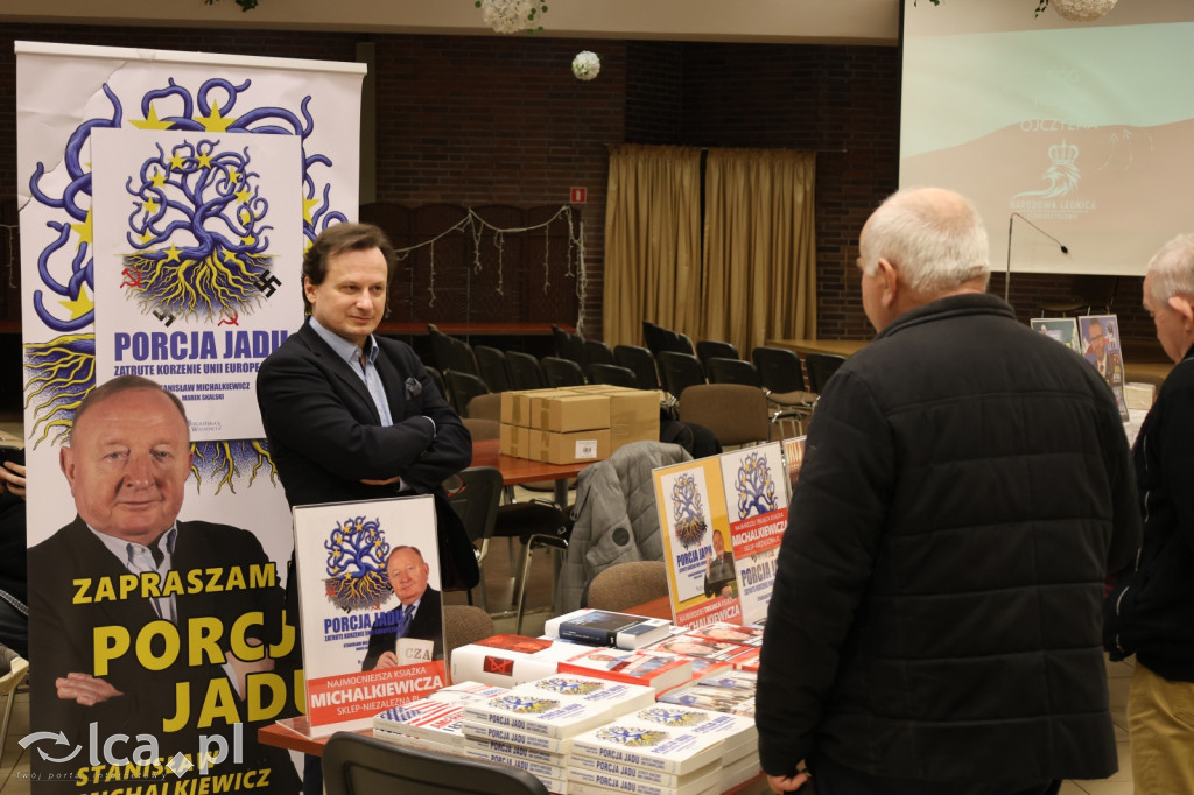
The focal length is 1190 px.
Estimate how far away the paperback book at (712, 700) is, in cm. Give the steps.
Opposite edges: (658, 697), (754, 713)
True span ≈ 17.9 cm
Span in pixels = √((754 - 658)² + (713 - 697)²) = 97 px
Depth = focal length × true span / span in pixels = 1190 × 17.9 / 97 = 219.6 cm
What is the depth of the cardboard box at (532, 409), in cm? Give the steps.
Opposite edges: (500, 395), (558, 395)
True span ≈ 25.4 cm
Span in pixels = 558 - 500 = 58 px
Depth = focal length × true span / span in pixels = 1190 × 25.4 / 58 = 521.1 cm
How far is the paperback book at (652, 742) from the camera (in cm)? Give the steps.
Opposite edges: (571, 752), (755, 731)
True span ≈ 30.0 cm
Span in pixels = √((755 - 571)² + (752 - 731)²) = 185 px
Depth = focal length × true span / span in pixels = 1190 × 30.0 / 185 = 193.0 cm
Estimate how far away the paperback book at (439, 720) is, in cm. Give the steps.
Opposite edges: (376, 737), (503, 688)
True span ≈ 23.9 cm
Span in pixels = √((503 - 376)² + (737 - 688)²) = 136 px
Depth = focal length × true span / span in pixels = 1190 × 23.9 / 136 = 209.1 cm
